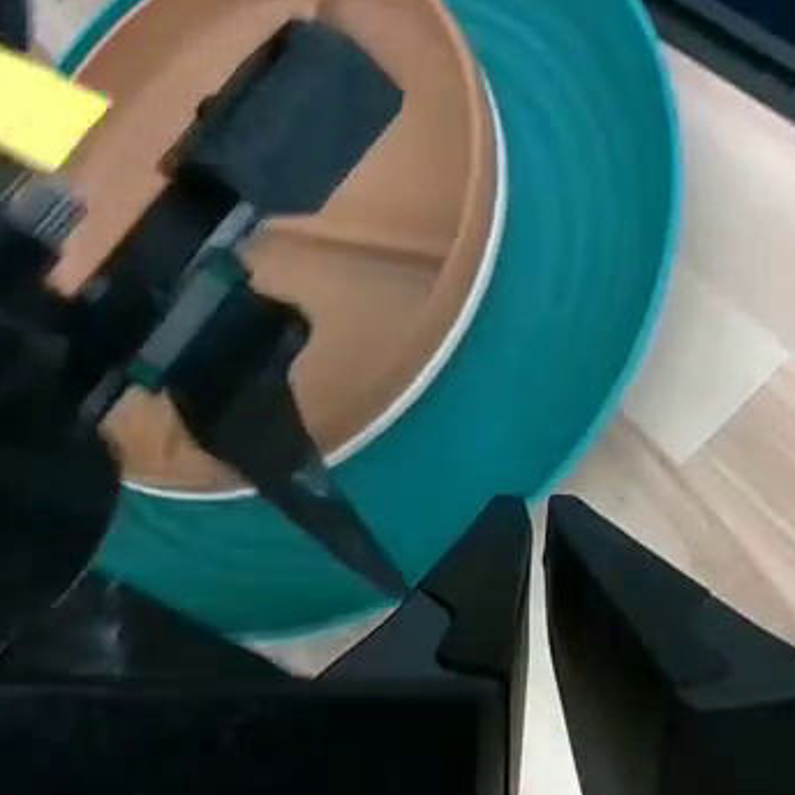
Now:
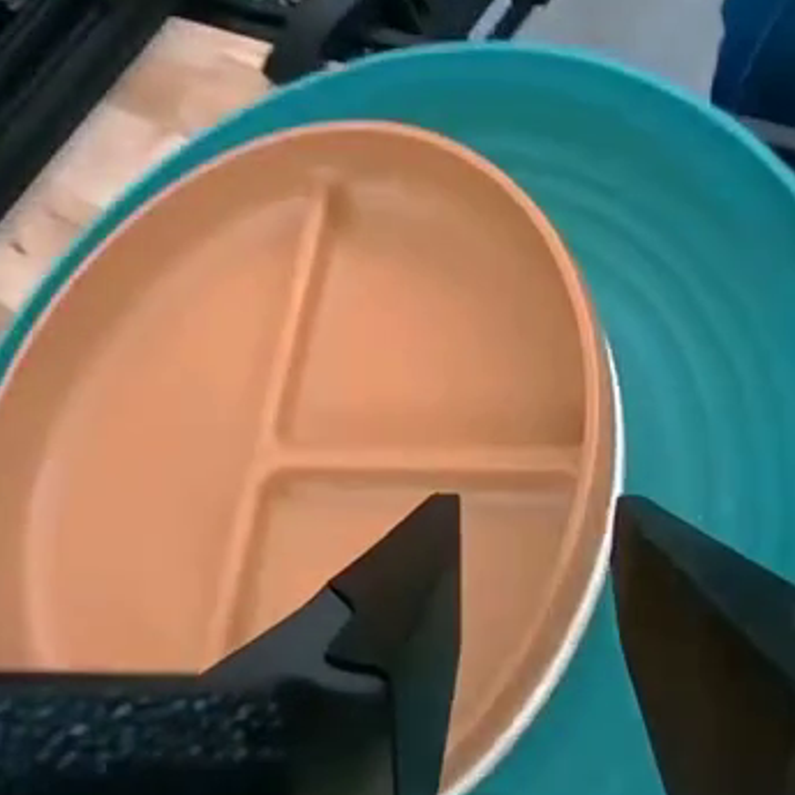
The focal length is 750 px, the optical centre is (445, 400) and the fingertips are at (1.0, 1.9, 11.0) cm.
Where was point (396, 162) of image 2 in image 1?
out of view
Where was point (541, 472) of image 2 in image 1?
[419, 254]
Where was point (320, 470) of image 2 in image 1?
[286, 231]
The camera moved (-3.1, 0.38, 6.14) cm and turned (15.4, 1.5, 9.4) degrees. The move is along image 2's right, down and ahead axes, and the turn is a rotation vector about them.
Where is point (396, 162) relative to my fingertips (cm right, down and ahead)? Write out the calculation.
Same point in image 1: out of view, so can't triangulate
Depth by eye: about 19.8 cm
Right of the camera = (x - centre x) * depth / focal length = (396 - 445) * 19.8 / 750 = -1.3 cm
Down from the camera = (y - centre y) * depth / focal length = (162 - 400) * 19.8 / 750 = -6.3 cm
Offset = (right, down, depth) - fingertips = (-1.3, -6.3, 19.8) - (1.0, 1.9, 11.0) = (-2.3, -8.2, 8.8) cm
Between the fingers? no
